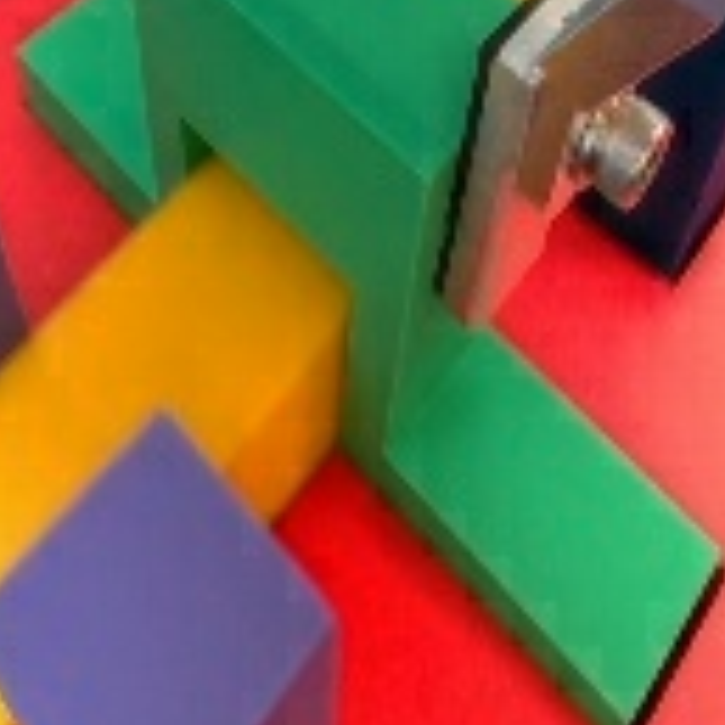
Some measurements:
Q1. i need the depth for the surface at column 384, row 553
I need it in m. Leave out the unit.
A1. 0.160

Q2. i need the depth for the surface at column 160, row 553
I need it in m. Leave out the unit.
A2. 0.101

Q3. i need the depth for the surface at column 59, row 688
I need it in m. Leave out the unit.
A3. 0.094

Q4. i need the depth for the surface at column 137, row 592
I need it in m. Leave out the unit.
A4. 0.099

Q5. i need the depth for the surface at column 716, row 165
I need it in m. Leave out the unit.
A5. 0.168

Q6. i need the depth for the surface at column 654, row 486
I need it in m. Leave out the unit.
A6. 0.164

